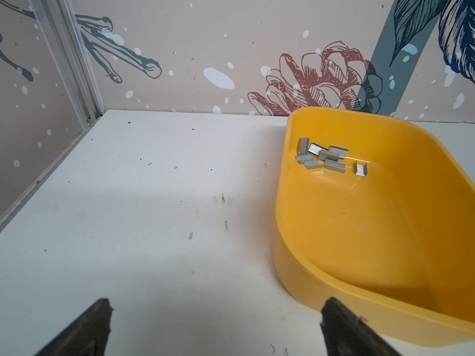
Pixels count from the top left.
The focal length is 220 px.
Give me the side offset to the yellow tray at x=398, y=241, measured from the fingertips.
Answer: Something like 19.4 cm right.
Along the approach direction, how far must the gripper still advance to reach the yellow tray at x=398, y=241?
Answer: 11.3 cm or so.
